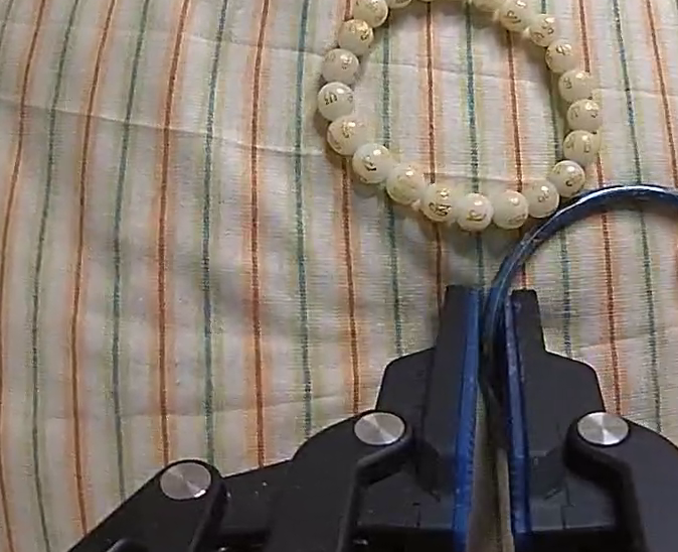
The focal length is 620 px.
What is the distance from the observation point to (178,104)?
123 millimetres

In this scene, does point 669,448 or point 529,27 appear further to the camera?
point 529,27

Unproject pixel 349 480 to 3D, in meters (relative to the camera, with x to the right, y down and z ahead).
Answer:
(0.000, 0.026, 0.077)

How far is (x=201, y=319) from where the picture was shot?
118mm

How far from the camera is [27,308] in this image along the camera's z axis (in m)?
0.117

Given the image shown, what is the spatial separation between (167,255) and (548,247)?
0.077 meters

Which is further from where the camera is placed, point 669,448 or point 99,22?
point 99,22

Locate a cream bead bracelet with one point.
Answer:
[458, 98]

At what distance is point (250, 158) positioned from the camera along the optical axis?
122mm

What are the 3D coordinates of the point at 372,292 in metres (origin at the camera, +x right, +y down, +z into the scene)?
(0.006, 0.003, 0.120)

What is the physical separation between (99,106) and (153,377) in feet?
0.184

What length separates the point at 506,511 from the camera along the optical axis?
0.117 metres

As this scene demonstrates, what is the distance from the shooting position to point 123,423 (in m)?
0.116

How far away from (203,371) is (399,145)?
0.197 ft

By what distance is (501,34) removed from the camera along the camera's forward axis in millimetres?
128

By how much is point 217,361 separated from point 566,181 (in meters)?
0.080

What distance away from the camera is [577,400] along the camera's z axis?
0.087 metres
